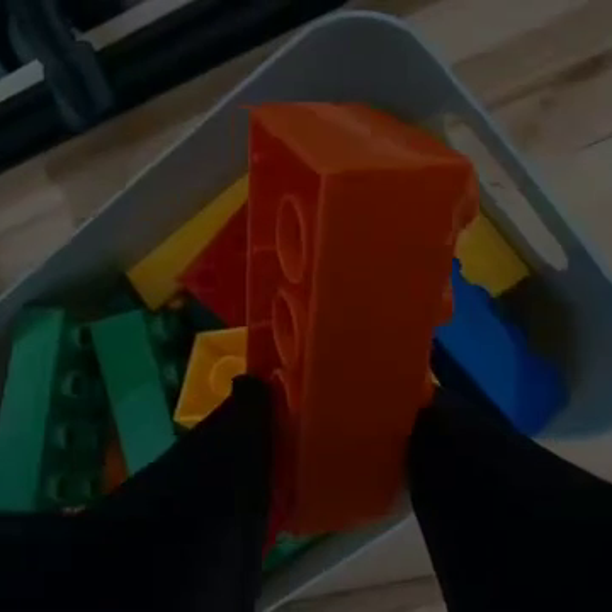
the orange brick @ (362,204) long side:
7 centimetres
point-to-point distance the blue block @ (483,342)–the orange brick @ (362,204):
11 centimetres
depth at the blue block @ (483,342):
17 centimetres
